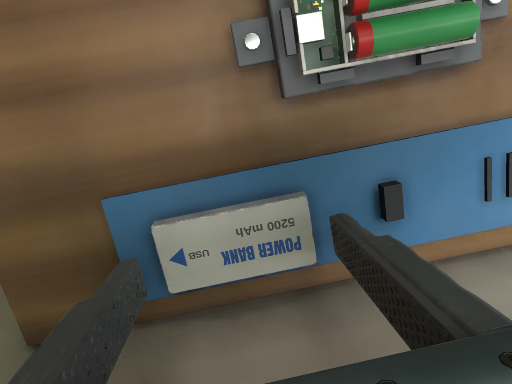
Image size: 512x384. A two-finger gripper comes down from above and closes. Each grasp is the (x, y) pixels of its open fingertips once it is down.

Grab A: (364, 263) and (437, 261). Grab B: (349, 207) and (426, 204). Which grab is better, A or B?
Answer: B

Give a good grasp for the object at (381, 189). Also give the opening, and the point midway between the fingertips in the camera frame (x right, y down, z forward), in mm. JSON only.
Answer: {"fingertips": [[362, 204], [414, 194]], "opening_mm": 35, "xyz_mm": [87, 5, 232]}

